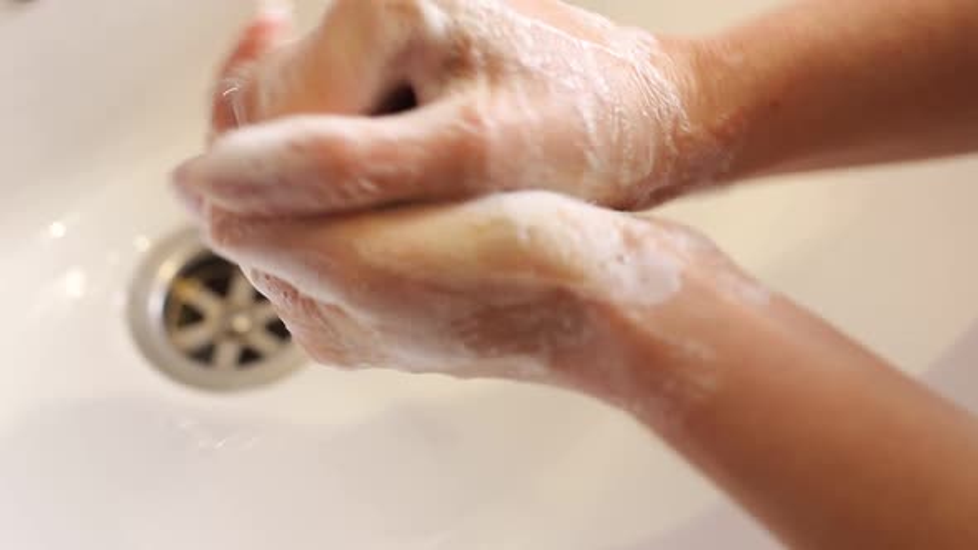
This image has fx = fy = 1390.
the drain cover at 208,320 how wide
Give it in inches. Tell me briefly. Looks like 2.5 in.
